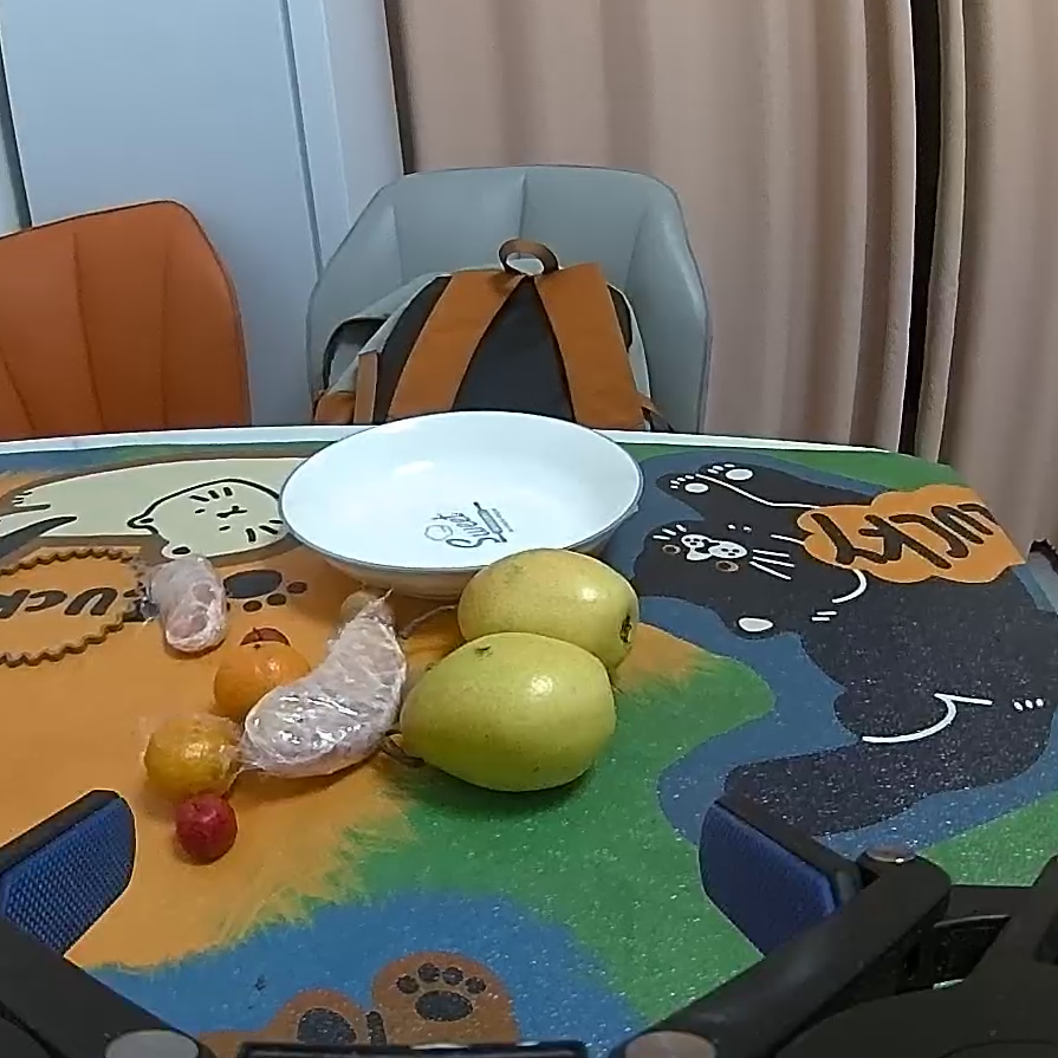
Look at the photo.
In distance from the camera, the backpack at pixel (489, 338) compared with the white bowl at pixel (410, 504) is farther.
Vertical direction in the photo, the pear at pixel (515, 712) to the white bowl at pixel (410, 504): up.
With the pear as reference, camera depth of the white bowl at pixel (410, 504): farther.
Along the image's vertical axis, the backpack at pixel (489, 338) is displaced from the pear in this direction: up.
